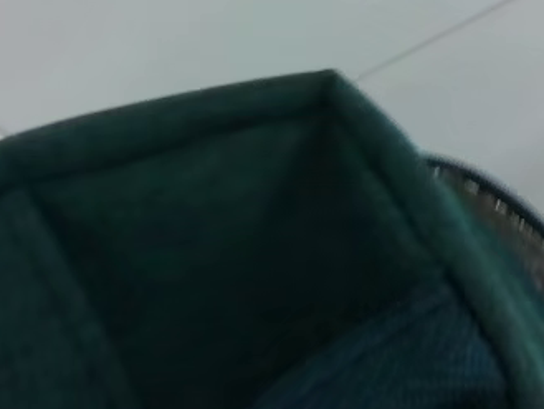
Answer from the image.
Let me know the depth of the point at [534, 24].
about 26.5 inches
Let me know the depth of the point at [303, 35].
about 23.1 inches
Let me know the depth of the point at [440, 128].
about 29.8 inches
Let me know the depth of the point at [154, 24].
about 20.8 inches
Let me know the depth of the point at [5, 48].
about 19.8 inches
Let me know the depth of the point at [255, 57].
about 23.2 inches
